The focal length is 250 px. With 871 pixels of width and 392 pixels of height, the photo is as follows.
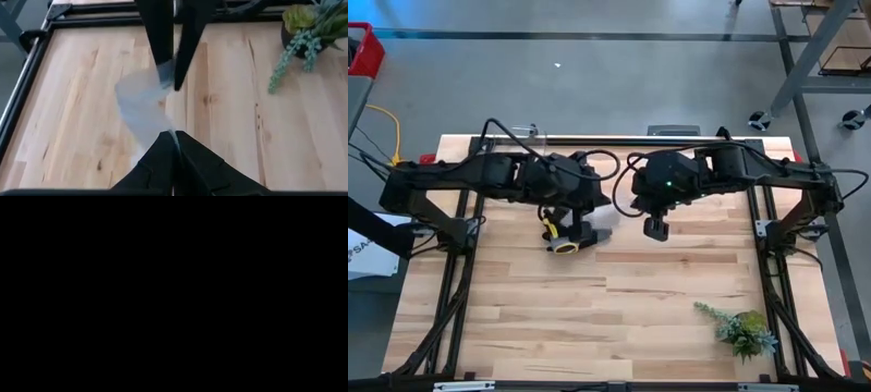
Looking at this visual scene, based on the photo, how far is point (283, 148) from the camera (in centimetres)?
44.6

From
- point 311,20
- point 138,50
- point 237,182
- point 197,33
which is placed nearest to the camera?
point 237,182

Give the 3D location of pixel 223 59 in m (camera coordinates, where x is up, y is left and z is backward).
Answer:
(0.086, -0.109, -0.558)

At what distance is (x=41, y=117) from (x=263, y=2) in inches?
21.67

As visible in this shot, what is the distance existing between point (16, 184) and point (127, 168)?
21.3 cm

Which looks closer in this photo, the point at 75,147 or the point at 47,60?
the point at 75,147

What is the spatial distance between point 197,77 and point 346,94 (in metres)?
0.285

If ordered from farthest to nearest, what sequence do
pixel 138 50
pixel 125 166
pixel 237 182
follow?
pixel 138 50 → pixel 125 166 → pixel 237 182

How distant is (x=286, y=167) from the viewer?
1.408 feet

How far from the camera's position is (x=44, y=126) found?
492 millimetres

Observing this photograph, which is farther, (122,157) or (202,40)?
(202,40)

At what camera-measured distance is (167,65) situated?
147mm

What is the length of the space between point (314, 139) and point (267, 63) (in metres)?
0.180

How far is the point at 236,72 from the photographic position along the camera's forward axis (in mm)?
538

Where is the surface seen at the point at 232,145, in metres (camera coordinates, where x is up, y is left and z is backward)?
(-0.086, -0.105, -0.453)

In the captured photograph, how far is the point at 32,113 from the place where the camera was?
510 mm

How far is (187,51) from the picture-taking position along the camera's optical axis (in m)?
0.141

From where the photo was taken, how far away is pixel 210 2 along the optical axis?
12.7 centimetres

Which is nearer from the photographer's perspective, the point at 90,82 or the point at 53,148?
the point at 53,148

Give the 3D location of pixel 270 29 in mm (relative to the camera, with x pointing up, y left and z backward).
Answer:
(162, -225, -597)

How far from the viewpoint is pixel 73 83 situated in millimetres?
547

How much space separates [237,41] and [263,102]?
165 mm

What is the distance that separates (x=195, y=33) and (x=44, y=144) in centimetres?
45.1
